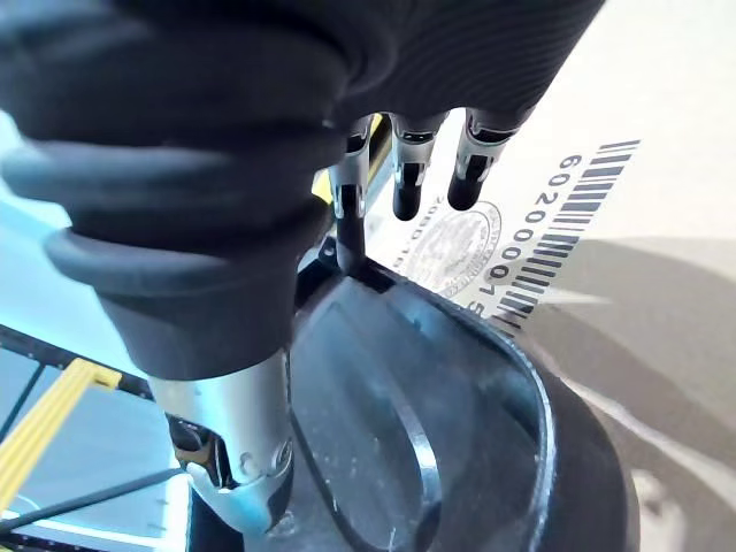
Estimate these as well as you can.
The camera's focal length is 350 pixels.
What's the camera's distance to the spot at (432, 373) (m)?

0.12 m

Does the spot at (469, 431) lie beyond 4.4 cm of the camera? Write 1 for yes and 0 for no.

1

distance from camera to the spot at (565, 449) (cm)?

7 cm

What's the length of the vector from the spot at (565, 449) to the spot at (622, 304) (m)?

0.06 m

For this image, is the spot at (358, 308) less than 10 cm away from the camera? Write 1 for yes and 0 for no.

0

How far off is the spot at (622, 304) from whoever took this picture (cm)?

11 cm

